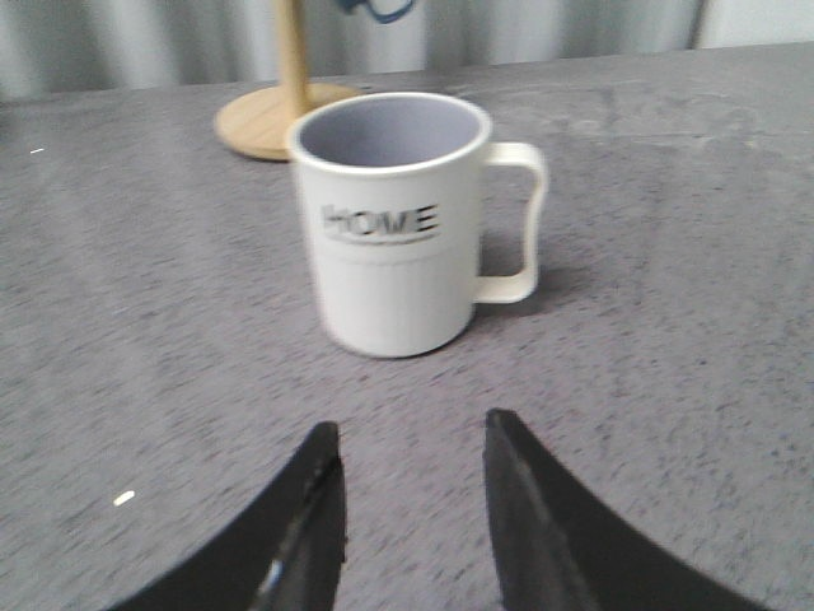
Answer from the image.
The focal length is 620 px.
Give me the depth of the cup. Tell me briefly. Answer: In this image, the depth of the cup is roughly 0.256m.
